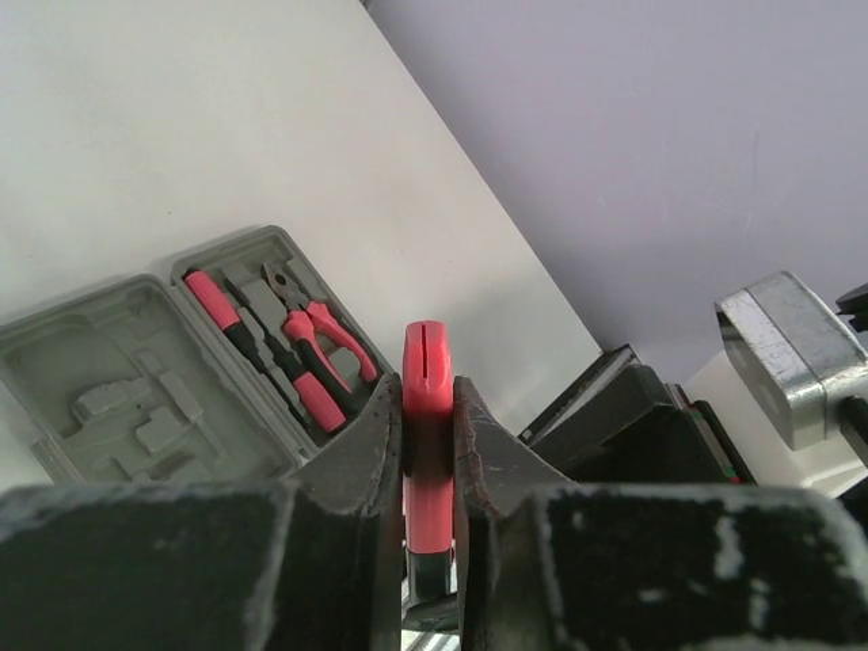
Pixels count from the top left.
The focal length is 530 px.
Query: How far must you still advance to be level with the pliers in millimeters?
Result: 234
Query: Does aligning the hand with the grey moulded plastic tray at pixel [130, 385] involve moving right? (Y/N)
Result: N
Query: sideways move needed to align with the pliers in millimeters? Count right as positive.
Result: -114
